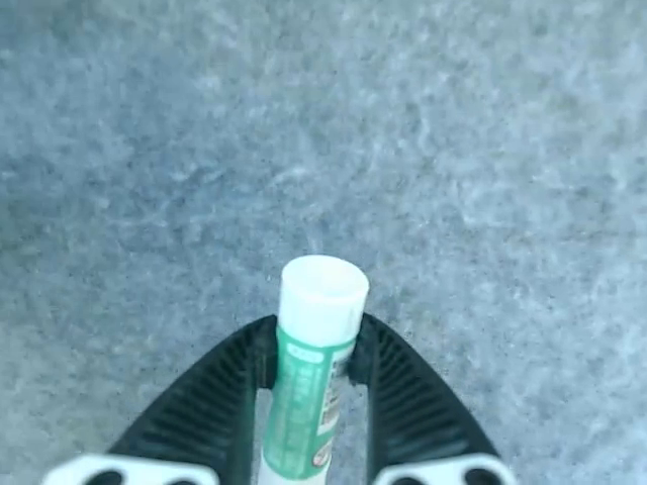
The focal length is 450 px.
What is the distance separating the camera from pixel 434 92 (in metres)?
0.14

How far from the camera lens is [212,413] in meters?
0.09

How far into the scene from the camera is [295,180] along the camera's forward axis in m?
0.15

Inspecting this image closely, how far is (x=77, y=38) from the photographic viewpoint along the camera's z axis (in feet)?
0.44

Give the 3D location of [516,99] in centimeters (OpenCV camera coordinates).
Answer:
(5.5, -4.3, 13.8)

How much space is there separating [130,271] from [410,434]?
121 mm

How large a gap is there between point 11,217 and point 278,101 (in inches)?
4.01

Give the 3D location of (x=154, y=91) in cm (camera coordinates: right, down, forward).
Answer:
(-5.5, -4.6, 13.9)

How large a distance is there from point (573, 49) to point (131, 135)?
13.6cm

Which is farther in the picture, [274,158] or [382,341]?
[274,158]

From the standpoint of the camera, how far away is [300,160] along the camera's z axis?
0.483ft

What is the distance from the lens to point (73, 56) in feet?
0.45

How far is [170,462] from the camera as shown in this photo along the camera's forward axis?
7.7 centimetres

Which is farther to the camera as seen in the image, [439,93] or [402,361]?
[439,93]

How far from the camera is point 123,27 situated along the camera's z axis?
0.13 meters

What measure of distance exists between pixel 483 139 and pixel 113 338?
0.15 meters

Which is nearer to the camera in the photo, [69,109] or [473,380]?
[69,109]

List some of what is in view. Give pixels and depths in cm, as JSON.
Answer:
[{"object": "glue stick", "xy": [311, 395], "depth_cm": 11.8}]
